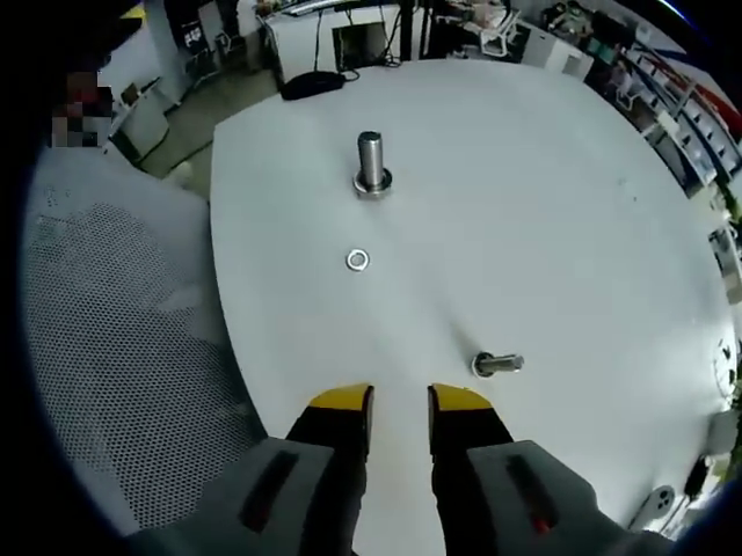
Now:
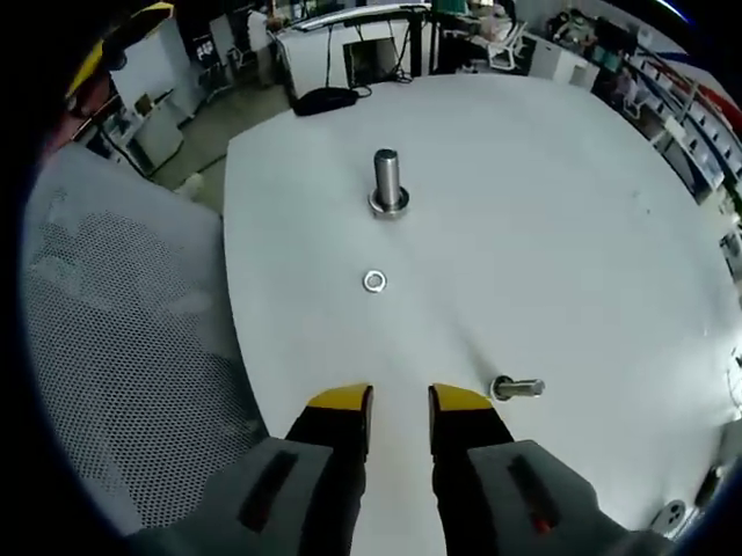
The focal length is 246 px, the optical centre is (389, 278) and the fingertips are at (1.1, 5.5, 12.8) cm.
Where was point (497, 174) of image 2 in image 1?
[484, 158]
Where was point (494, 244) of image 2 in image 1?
[478, 226]
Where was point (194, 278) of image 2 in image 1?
[183, 267]
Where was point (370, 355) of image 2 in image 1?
[355, 336]
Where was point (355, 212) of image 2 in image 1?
[340, 195]
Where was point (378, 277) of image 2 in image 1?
[361, 256]
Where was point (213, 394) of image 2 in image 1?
[204, 381]
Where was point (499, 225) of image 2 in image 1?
[483, 207]
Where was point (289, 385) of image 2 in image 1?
[281, 376]
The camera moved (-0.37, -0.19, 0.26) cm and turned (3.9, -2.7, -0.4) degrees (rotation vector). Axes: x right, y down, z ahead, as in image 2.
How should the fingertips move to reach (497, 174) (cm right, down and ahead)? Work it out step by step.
Match in image 1: (484, 158)
Lens distortion: too large to triangulate
Depth ~ 24.6 cm
Right of the camera ~ 12.5 cm
Down from the camera ~ -12.1 cm
From the fingertips = (right, down, depth) - fingertips = (12.5, -12.1, 24.6) - (1.1, 5.5, 12.8) = (11.4, -17.6, 11.8) cm
Between the fingers? no
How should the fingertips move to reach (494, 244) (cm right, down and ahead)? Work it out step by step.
Match in image 1: (478, 226)
Lens distortion: small
With the camera's turn undone = (478, 226) rotated by (-3.9, 2.7, 0.4) degrees = (490, 243)
Shift in x = 490 - 494 = -4 px, too small to triangulate
Depth ~ 20.6 cm
Right of the camera ~ 9.5 cm
Down from the camera ~ -3.0 cm
From the fingertips = (right, down, depth) - fingertips = (9.5, -3.0, 20.6) - (1.1, 5.5, 12.8) = (8.4, -8.5, 7.8) cm
Between the fingers? no
